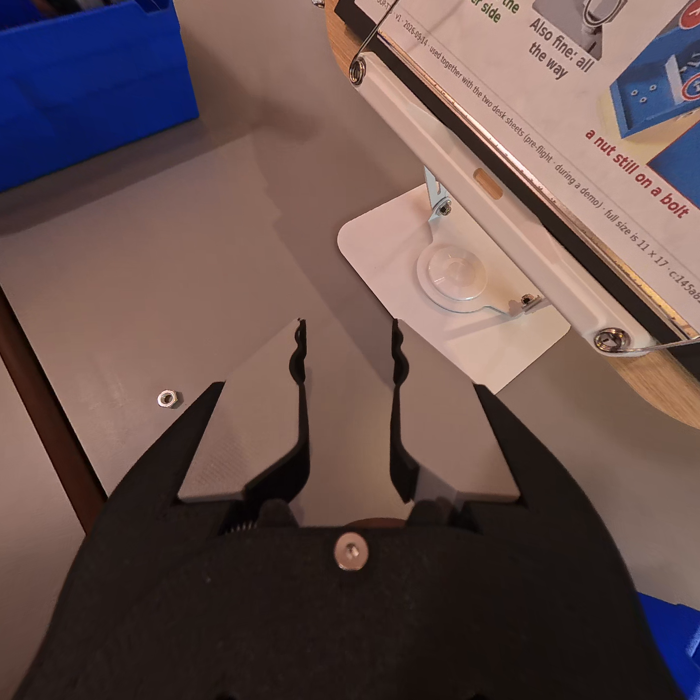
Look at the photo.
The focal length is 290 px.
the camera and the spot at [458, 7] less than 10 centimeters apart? no
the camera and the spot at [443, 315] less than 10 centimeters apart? no
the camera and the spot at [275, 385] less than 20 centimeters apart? yes
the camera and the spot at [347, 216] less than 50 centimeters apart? yes
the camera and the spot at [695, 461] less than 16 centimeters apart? no
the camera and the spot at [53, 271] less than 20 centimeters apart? no
